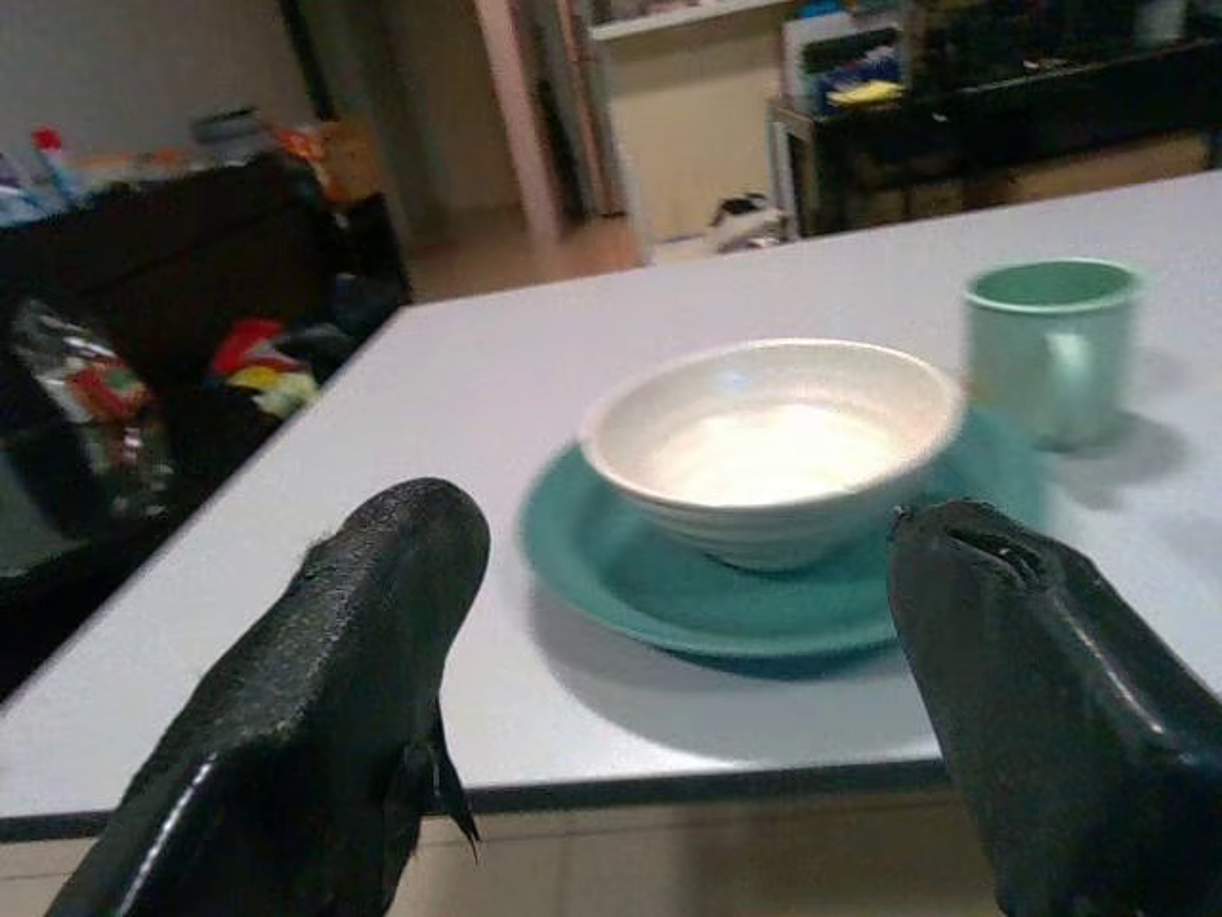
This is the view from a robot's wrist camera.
- Do you know how wide the bowl is, in centimetres? Format: JSON
- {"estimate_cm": 13.8}
- distance from camera to the bowl, in centimetres? Format: JSON
- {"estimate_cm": 37.7}
